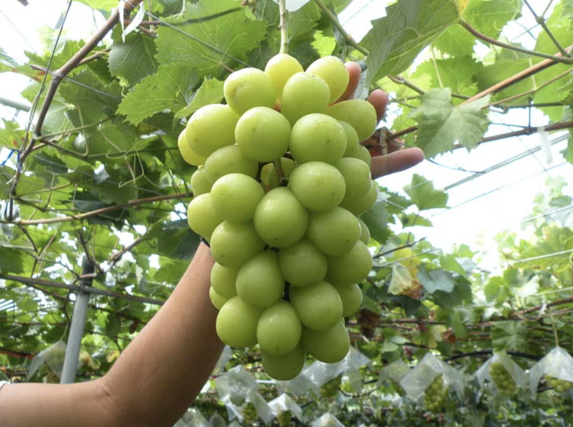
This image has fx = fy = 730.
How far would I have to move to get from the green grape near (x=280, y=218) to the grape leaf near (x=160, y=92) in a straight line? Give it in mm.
I get 254mm.
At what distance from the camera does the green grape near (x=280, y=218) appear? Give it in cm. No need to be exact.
Somewhere near 45cm.
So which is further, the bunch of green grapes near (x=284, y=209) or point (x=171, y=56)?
Point (x=171, y=56) is deeper.
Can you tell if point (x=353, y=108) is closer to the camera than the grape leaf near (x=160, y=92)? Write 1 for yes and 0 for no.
1
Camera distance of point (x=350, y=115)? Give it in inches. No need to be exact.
20in, roughly.
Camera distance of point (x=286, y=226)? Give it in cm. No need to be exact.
Roughly 46cm from the viewpoint.
